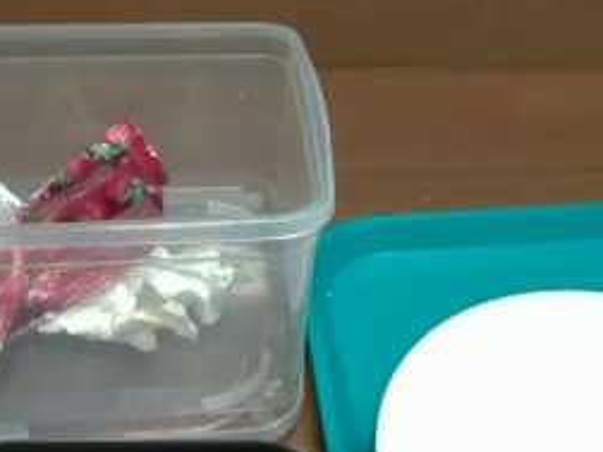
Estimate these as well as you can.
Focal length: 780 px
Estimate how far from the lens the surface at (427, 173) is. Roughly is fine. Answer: about 48 cm
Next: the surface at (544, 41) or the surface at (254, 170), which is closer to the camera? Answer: the surface at (254, 170)
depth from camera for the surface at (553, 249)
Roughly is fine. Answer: about 41 cm
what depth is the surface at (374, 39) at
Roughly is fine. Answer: about 61 cm
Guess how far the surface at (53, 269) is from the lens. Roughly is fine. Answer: about 26 cm
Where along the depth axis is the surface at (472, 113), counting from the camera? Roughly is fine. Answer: about 55 cm
